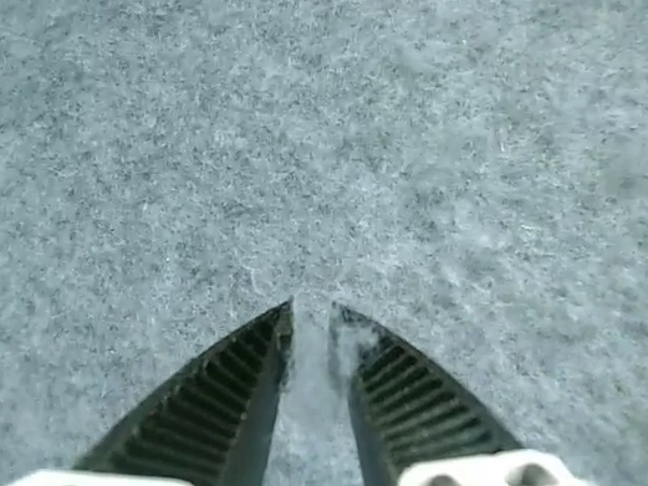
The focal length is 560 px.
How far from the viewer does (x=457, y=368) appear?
0.16m

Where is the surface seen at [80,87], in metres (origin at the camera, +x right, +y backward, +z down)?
(-0.088, -0.203, -0.056)

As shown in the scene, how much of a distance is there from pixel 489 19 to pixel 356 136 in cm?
6.0

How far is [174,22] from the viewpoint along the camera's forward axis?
20.3 centimetres

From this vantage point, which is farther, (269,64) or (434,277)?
(269,64)

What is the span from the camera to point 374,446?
0.09m

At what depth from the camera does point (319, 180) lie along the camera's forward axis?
0.597 ft

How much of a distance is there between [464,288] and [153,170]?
0.11 metres

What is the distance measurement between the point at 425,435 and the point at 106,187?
0.15m

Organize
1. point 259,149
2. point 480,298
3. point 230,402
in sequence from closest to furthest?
point 230,402 < point 480,298 < point 259,149

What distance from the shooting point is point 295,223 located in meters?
0.18

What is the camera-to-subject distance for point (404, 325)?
167mm

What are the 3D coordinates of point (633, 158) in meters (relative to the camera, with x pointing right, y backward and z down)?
(0.093, -0.169, -0.025)

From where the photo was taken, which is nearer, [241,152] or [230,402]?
[230,402]

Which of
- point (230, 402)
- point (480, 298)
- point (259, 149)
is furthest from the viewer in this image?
point (259, 149)

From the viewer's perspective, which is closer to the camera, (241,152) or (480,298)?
(480,298)

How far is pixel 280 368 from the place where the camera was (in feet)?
0.40

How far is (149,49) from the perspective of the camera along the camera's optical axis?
20.2 cm

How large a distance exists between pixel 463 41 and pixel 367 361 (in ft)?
0.40

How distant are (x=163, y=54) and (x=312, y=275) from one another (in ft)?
0.32

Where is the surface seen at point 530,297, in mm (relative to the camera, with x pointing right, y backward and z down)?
(60, -164, 16)

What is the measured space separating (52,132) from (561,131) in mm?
172

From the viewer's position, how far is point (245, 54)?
0.20 m
